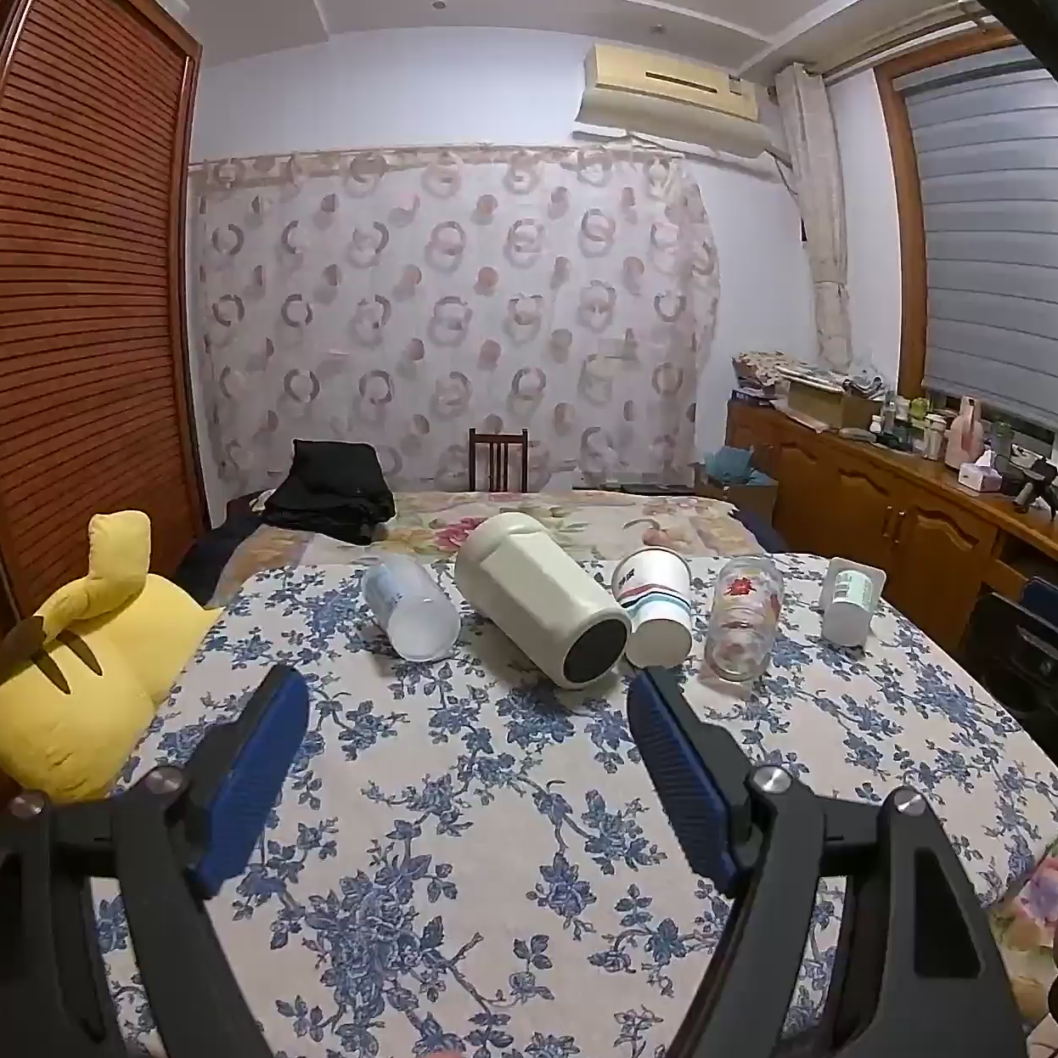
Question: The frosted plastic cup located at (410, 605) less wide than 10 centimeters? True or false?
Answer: true

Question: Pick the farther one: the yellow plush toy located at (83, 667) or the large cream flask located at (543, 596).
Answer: the yellow plush toy

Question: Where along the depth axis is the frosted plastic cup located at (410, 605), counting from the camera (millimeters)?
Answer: 374 millimeters

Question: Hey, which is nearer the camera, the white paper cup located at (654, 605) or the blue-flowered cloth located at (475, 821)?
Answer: the blue-flowered cloth

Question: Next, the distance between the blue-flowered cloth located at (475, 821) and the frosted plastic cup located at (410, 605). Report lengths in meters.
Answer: 0.167 meters

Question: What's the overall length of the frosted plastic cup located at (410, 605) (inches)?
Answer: 3.5 inches

